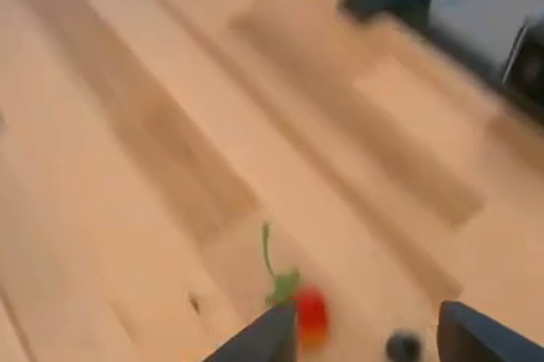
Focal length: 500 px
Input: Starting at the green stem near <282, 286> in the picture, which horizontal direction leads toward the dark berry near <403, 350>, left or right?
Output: Right.
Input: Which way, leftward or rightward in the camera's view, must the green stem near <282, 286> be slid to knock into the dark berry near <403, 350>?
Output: Rightward.
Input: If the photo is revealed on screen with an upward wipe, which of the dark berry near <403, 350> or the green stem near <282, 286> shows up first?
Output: The dark berry.
